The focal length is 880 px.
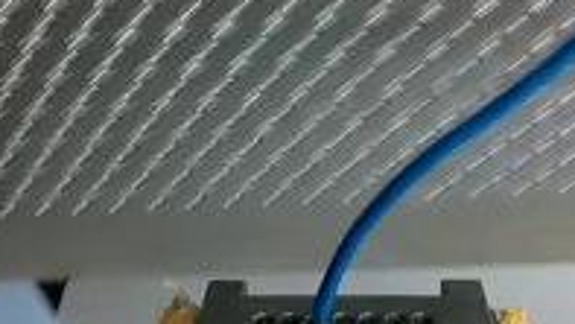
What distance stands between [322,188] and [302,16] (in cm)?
10.5

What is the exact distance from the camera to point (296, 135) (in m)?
0.387

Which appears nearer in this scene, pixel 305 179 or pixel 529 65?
pixel 529 65

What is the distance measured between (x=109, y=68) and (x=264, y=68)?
6.5 cm

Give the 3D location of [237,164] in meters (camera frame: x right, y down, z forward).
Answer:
(-0.023, 0.001, 0.407)

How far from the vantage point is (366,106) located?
0.368 meters

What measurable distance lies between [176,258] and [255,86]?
146 millimetres

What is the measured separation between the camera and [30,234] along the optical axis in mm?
472

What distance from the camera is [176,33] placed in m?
0.349

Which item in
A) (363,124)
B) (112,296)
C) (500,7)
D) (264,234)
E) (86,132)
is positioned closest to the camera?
(500,7)

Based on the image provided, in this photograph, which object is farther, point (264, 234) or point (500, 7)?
point (264, 234)

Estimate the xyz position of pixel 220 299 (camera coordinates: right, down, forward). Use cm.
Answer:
(-1.0, 2.0, 12.7)

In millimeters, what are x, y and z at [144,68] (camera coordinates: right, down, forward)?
(-58, -38, 366)

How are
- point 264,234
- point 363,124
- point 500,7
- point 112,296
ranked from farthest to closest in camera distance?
point 112,296 > point 264,234 > point 363,124 > point 500,7

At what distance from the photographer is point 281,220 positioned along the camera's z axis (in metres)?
0.438

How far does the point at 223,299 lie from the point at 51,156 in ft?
1.014

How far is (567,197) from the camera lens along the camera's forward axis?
0.399m

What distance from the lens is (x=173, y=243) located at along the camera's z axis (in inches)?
18.27

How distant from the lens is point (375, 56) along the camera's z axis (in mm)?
346

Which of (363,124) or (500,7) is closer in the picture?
(500,7)

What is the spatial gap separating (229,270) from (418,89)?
0.173 m

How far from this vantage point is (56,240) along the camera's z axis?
474 millimetres

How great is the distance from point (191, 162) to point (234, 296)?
285mm
